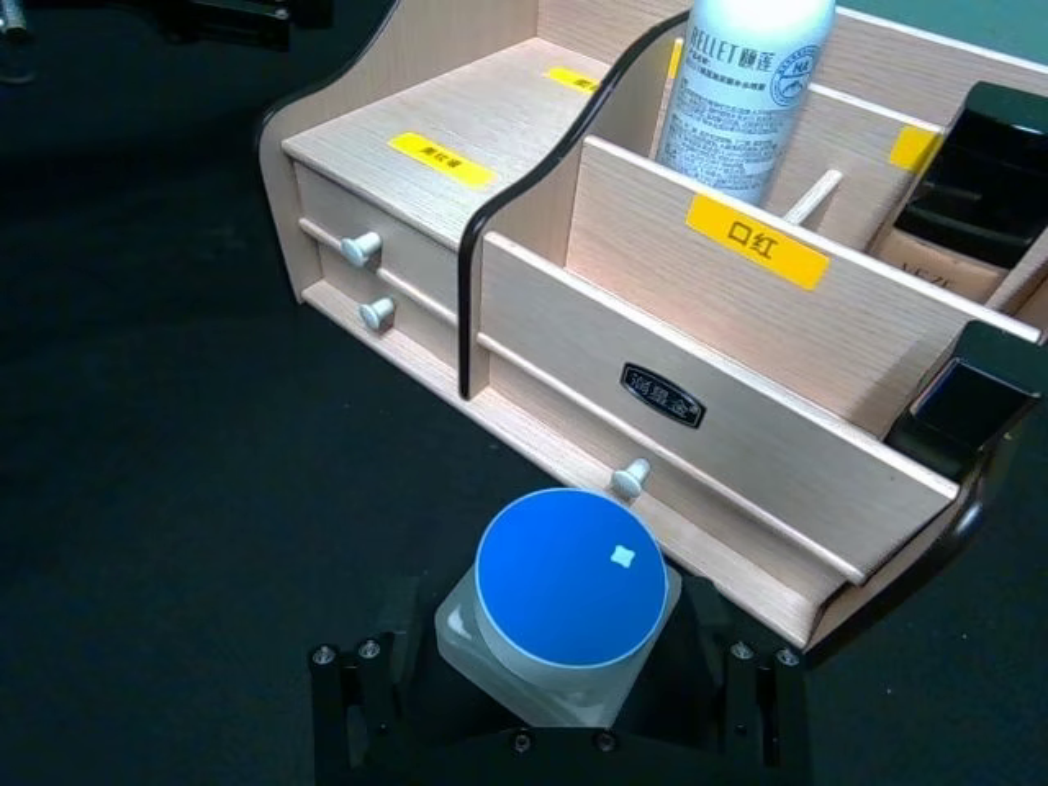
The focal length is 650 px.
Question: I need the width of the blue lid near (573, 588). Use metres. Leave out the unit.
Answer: 0.052

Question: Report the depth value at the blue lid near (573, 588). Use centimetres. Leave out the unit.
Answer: 17.7

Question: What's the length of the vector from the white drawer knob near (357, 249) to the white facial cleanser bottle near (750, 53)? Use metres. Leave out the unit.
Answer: 0.155

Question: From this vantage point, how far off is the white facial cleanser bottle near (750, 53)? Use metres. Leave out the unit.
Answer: 0.195

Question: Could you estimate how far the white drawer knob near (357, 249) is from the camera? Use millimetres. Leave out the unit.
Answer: 256

